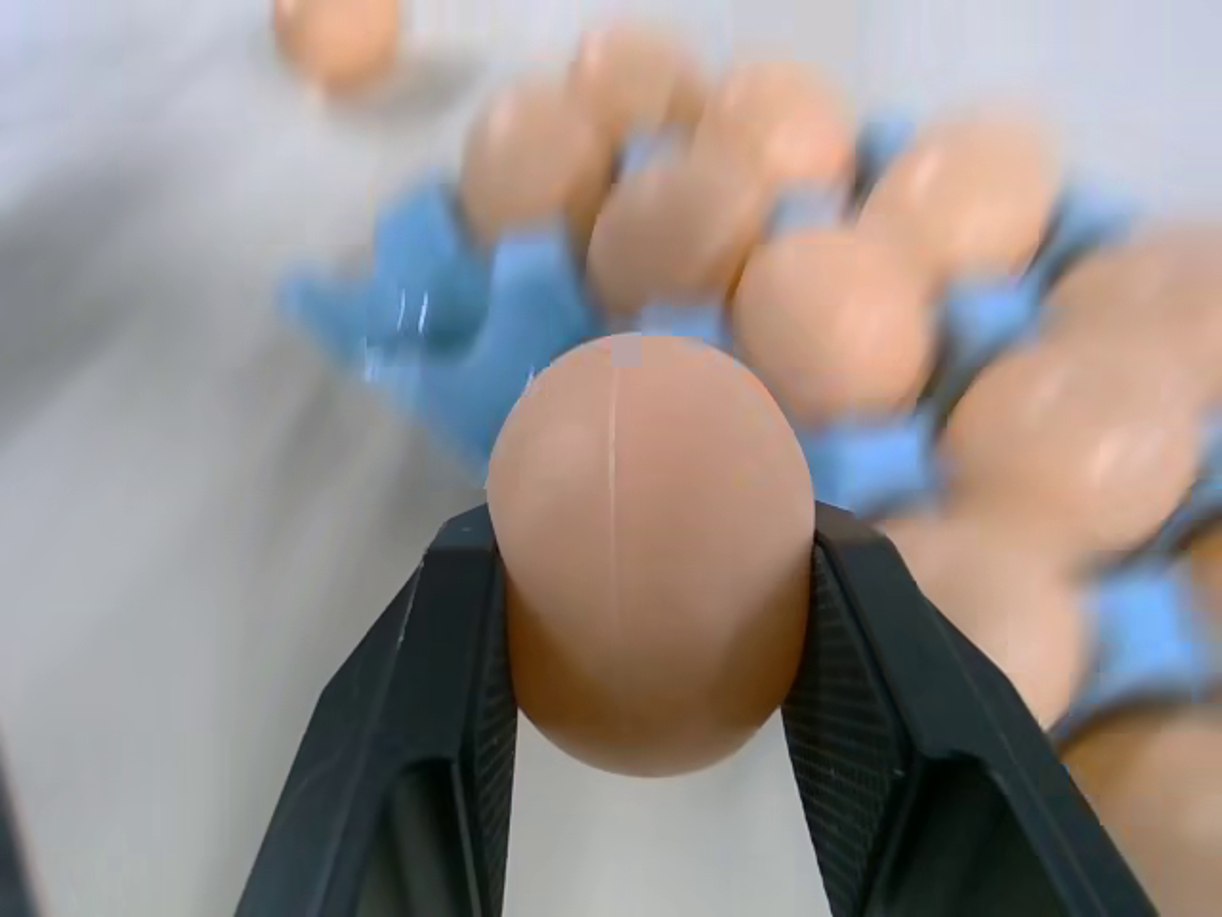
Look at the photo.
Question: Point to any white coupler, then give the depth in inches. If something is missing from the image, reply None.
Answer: None

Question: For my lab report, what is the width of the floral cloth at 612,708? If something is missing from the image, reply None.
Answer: None

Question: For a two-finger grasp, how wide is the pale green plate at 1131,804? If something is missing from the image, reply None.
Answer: None

Question: At which pixel can you see an egg, and how far away, in inches? If something is missing from the image, reply None.
Answer: 652,545, 2.8 inches

